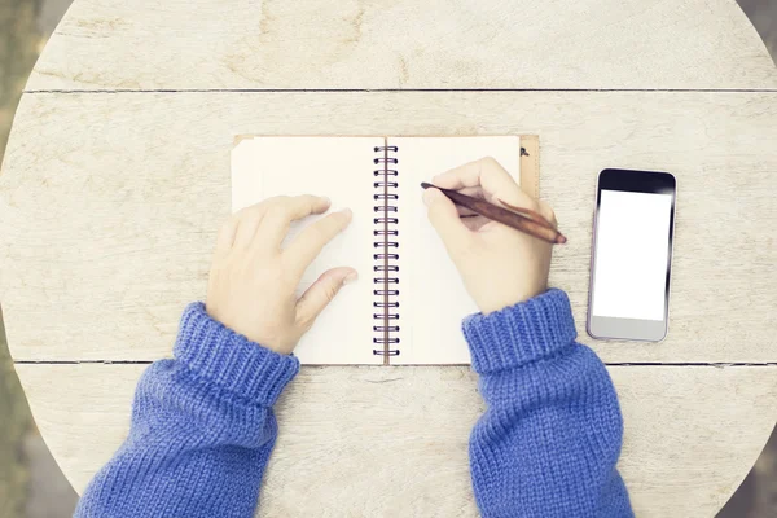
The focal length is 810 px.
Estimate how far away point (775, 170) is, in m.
0.670
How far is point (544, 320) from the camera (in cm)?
60.6
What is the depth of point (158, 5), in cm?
66.6
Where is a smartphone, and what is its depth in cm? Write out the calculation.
Position in the image: (631, 255)
Opposite edges: (626, 338), (637, 171)
Span in pixels = sqrt((637 - 626)^2 + (338 - 171)^2) = 167 px
True span: about 13.7 cm
Depth = focal length * true span / span in pixels = 810 * 13.7 / 167 = 66.4 cm
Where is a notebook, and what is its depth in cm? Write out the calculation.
Position in the image: (377, 237)
Opposite edges: (333, 139), (437, 361)
Span in pixels = sqrt((437 - 333)^2 + (361 - 139)^2) = 245 px
True span: about 20.0 cm
Depth = focal length * true span / span in pixels = 810 * 20.0 / 245 = 66.1 cm
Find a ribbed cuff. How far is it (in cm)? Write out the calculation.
Position in the image: (232, 358)
Opposite edges: (179, 329), (284, 386)
Span in pixels = sqrt((284 - 179)^2 + (386 - 329)^2) = 119 px
True span: about 8.9 cm
Depth = focal length * true span / span in pixels = 810 * 8.9 / 119 = 60.6 cm
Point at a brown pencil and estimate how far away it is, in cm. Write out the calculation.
Position in the image: (506, 215)
Opposite edges: (421, 184), (565, 237)
Span in pixels = sqrt((565 - 421)^2 + (237 - 184)^2) = 153 px
True span: about 11.8 cm
Depth = focal length * true span / span in pixels = 810 * 11.8 / 153 = 62.5 cm
